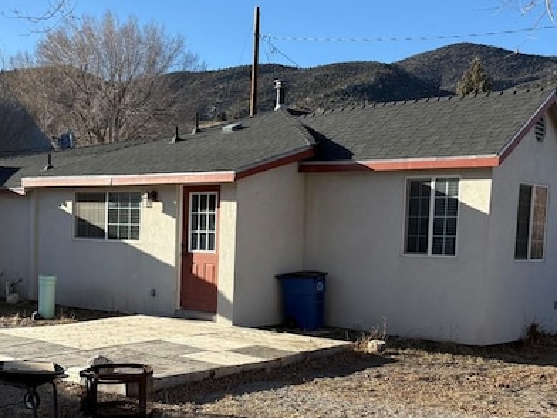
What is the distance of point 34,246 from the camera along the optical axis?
1421 centimetres

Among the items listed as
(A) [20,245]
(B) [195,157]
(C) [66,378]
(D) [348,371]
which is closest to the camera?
(C) [66,378]

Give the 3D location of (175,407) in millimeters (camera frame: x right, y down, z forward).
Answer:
(-1002, 1930, 6463)

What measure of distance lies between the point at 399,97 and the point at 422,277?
126ft

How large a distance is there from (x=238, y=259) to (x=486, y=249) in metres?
3.83

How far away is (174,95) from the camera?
35833mm

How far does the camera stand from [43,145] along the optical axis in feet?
101

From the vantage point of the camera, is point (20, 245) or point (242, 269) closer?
point (242, 269)

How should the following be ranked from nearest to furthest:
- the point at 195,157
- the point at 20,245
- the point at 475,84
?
the point at 195,157 < the point at 20,245 < the point at 475,84

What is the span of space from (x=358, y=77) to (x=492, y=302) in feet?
145

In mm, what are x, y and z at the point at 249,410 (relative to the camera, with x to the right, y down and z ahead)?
(-283, 1942, 6473)

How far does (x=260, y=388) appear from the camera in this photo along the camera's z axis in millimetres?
7382

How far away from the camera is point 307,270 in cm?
1218

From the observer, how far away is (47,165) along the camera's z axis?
50.8 feet

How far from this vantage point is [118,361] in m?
7.78

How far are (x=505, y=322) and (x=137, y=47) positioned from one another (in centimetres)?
2759

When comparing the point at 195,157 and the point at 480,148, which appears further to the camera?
the point at 195,157

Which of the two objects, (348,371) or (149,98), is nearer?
(348,371)

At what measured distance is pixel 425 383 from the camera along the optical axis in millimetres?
8058

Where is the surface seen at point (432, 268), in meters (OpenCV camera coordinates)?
(2.43, 0.93, 10.89)

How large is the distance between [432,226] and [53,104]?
91.3 feet

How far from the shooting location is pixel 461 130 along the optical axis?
36.5ft

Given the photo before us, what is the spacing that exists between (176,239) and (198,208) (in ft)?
2.28
